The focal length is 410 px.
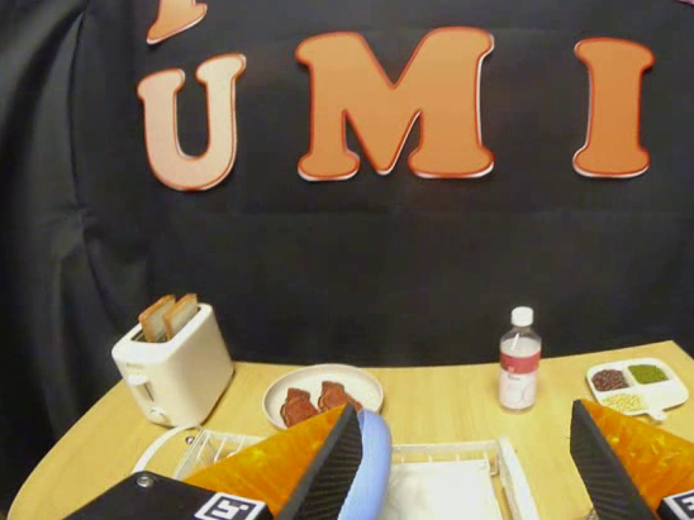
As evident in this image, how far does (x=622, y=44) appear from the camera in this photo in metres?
0.522

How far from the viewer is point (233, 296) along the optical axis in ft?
2.800

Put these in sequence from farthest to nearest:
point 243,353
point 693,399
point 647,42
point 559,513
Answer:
point 243,353 → point 647,42 → point 693,399 → point 559,513

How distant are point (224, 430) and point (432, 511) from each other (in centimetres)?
33.7

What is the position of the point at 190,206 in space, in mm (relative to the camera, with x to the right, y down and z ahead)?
(-329, -117, 811)

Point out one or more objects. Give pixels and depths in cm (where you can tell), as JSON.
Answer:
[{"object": "blue plate", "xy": [364, 501]}, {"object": "dish rack", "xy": [526, 514], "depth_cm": 25.4}]

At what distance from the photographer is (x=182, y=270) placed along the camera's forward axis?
863 mm

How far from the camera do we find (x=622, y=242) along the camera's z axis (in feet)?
2.111

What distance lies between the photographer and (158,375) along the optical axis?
527mm

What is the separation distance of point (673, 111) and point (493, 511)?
80.6 cm

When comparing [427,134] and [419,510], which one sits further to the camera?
[427,134]

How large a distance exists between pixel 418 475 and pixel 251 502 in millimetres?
453

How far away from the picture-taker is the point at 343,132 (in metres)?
0.689

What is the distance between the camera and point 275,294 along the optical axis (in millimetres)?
826

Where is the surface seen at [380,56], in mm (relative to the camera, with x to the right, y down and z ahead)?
(37, -399, 635)

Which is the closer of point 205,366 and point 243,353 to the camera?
point 205,366

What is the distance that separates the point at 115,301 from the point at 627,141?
3.823ft

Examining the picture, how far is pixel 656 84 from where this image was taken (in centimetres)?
53.2
